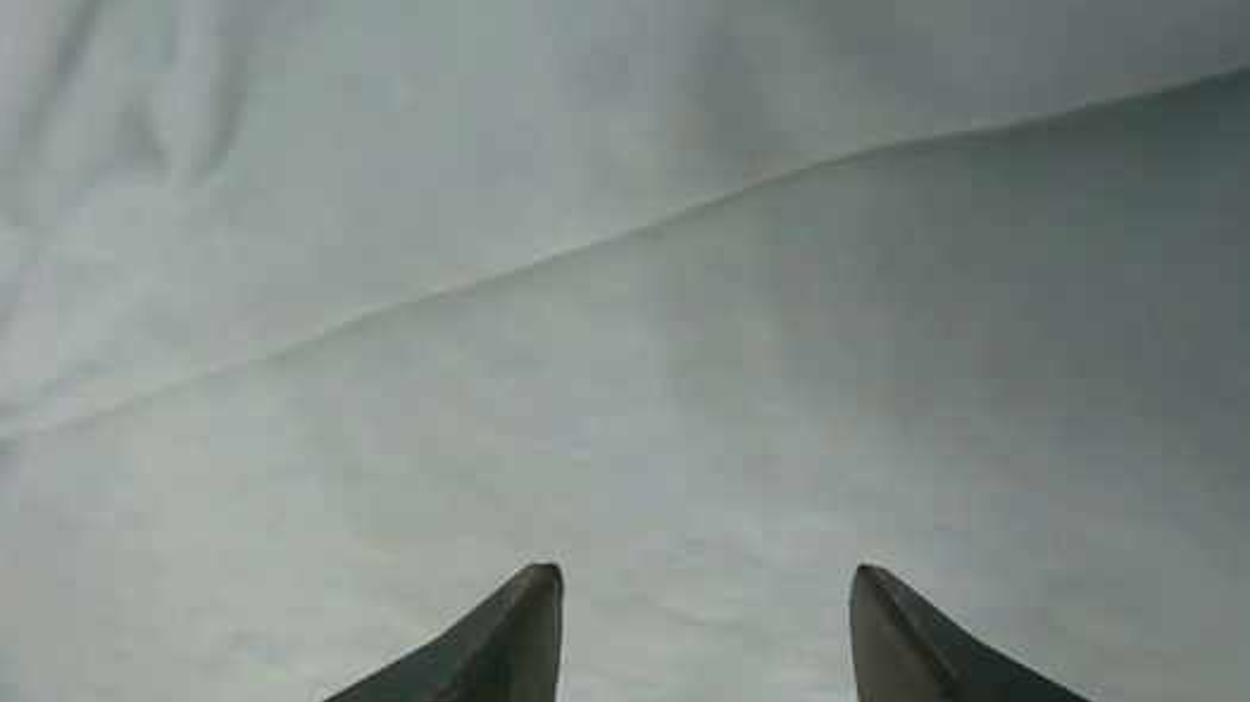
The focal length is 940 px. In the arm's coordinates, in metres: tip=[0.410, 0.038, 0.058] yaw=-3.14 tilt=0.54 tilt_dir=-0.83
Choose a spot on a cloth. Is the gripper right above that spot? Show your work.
Cloth: at (722, 246)
Where the gripper would land: (795, 457)
Offset right in the image ≈ -0.015 m
Offset up in the image ≈ 0.042 m
Image right, in the arm's axes = (cos(yaw), sin(yaw)) = (cos(-3.14), sin(-3.14)) = (-1.000, -0.002)
Image up, in the arm's axes = (-sin(yaw), cos(yaw)) = (0.002, -1.000)
Move = offset right · image right + offset up · image up = -0.015 · (-1.000, -0.002) + 0.042 · (0.002, -1.000) = (0.015, -0.042) m
New position = tip + move = (0.410, 0.038) + (0.015, -0.042) = (0.425, -0.004) m
Distance to move = √(0.015² + (-0.042)²) = 0.045 m
Lined up (within 0.02 m)? 0.045 ≥ 0.02, so no
